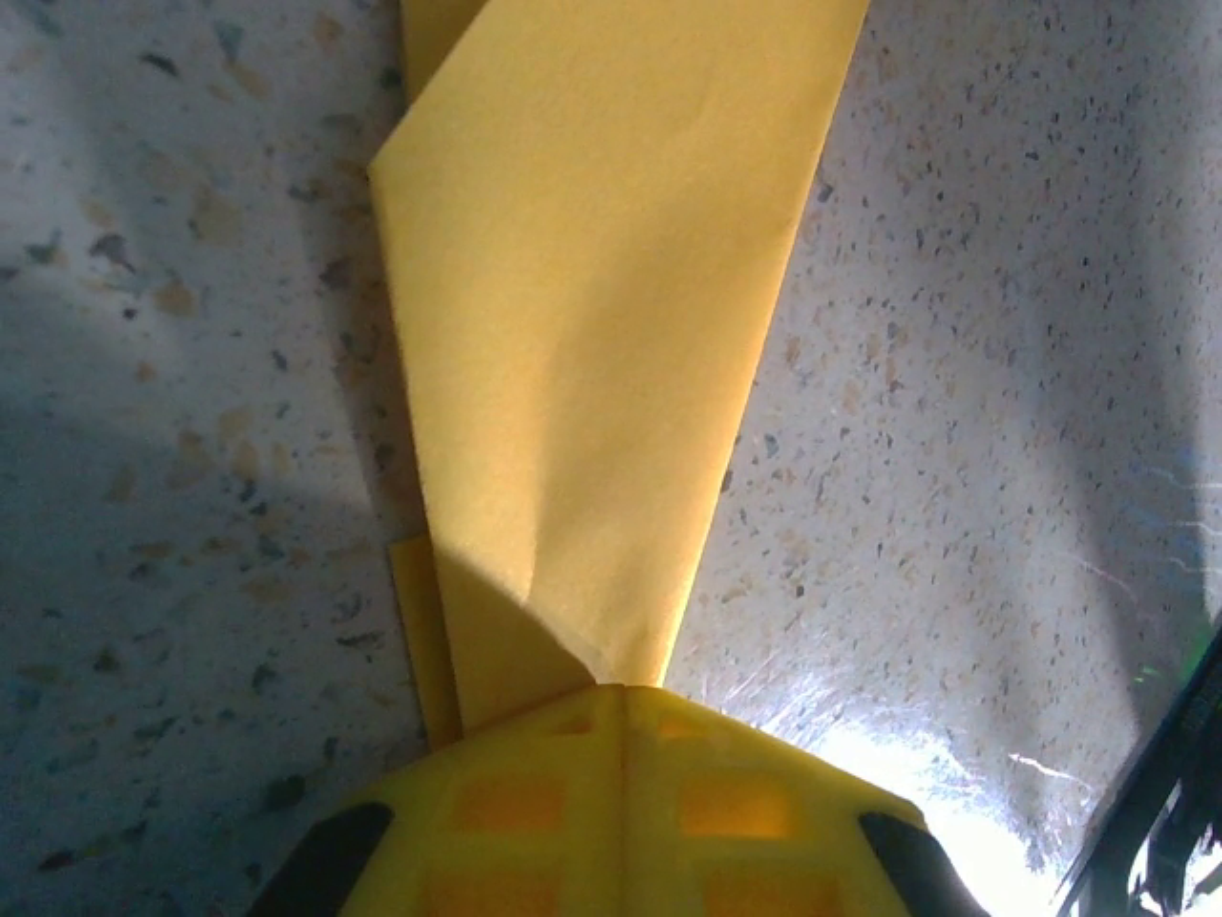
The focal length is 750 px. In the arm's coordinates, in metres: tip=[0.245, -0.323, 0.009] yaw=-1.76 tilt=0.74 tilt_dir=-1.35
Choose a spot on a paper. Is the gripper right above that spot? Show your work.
Paper: pixel (573, 344)
Spot straight below the gripper: (608, 722)
Gap right in the image ≈ -0.008 m
Gap up in the image ≈ 0.048 m
Image right, in the arm's axes = (cos(yaw), sin(yaw)) = (cos(-1.76), sin(-1.76)) = (-0.188, -0.982)
Image up, in the arm's axes = (-sin(yaw), cos(yaw)) = (0.982, -0.188)
Move = gap right × image right + gap up × image up = -0.008 × (-0.188, -0.982) + 0.048 × (0.982, -0.188) = (0.049, -0.001) m
Goal = tip + move = (0.245, -0.323) + (0.049, -0.001) = (0.294, -0.324) m
Distance to move = √(0.049² + (-0.001)²) = 0.049 m
Lined up (within 0.02 m)? 0.049 ≥ 0.02, so no
